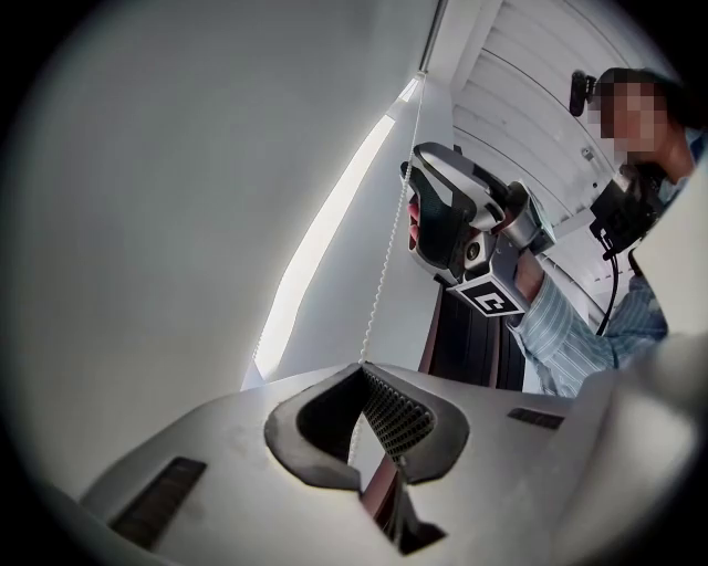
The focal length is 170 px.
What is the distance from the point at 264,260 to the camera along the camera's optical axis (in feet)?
0.717

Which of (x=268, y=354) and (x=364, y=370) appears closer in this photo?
(x=364, y=370)

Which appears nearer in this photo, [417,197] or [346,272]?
[417,197]

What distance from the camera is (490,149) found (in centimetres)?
107.3

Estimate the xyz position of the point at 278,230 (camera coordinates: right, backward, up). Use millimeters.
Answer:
(-119, -231, 80)

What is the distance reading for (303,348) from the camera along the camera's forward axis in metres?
0.203

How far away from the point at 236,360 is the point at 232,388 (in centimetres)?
4.3

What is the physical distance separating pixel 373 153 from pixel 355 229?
0.209 m

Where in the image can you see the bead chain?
(389, 244)

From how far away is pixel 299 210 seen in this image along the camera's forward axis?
248mm

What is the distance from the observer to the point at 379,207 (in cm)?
26.8

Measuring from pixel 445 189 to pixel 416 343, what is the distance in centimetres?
31.0

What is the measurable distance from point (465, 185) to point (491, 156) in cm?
193.8

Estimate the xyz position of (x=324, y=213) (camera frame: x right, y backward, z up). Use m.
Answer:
(-0.053, -0.255, 0.112)

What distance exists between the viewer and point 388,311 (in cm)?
22.4

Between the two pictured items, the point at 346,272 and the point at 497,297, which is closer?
the point at 497,297

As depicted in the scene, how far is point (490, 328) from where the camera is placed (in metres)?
0.400

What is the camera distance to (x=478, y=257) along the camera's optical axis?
0.413ft
